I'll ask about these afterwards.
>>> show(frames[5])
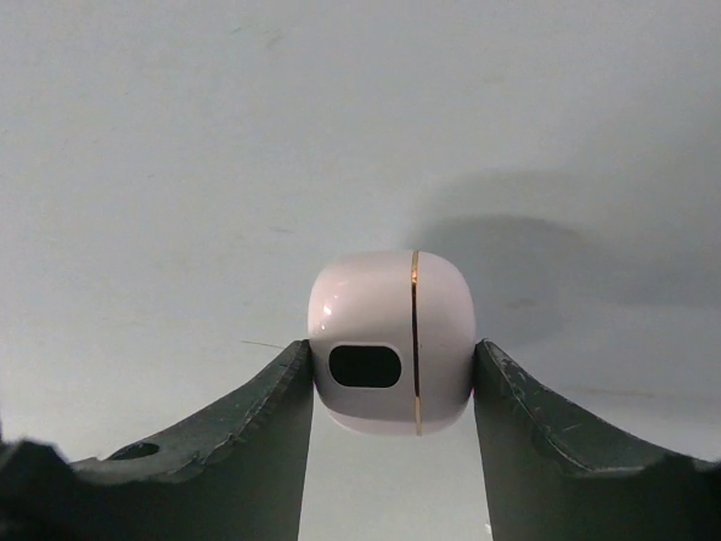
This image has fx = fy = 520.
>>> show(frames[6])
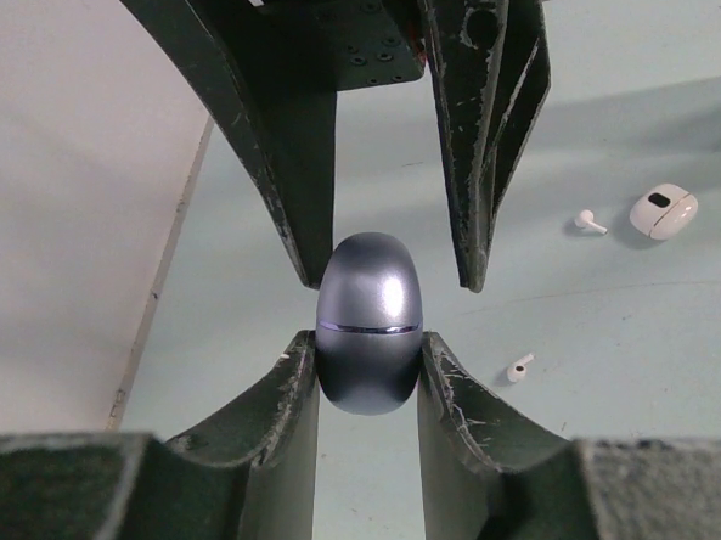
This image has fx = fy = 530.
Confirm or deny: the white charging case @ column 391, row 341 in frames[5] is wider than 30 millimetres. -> yes
